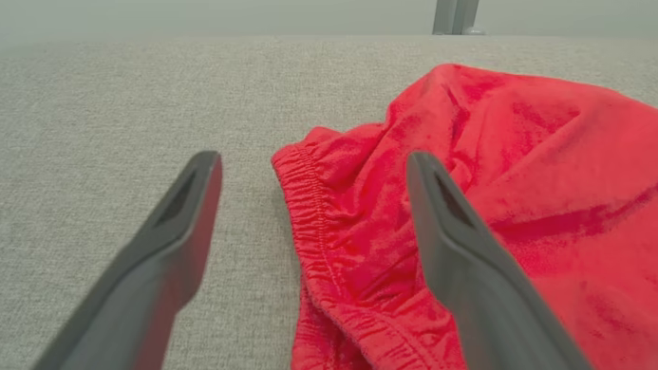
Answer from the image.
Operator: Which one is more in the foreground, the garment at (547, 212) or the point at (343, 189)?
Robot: The garment at (547, 212).
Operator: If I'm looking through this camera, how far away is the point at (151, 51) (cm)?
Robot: 37.4 cm.
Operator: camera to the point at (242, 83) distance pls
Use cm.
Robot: 32.8 cm.
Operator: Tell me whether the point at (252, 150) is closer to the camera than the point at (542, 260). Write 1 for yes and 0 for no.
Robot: 0
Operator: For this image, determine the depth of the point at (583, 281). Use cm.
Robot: 17.1 cm.
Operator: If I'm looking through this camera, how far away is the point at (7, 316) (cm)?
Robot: 19.2 cm.
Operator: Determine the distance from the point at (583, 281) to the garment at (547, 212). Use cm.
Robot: 2.9 cm.
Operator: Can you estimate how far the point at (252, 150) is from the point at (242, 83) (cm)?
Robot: 8.1 cm.
